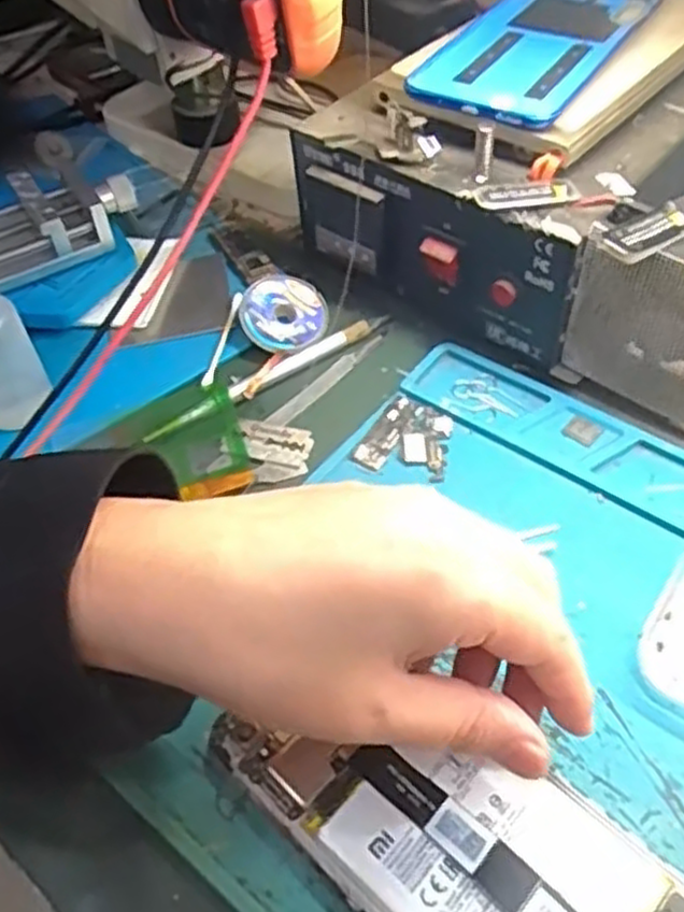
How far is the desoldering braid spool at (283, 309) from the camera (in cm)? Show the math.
Endpoints: (237, 314), (328, 314)
Physical size ≈ 4.8 cm
Apparent size = 328 - 237 = 91 px
Focal length ≈ 800 px
Distance from the camera = focal length * physical size / apparent size = 800 * 4.8 / 91 = 42.2 cm
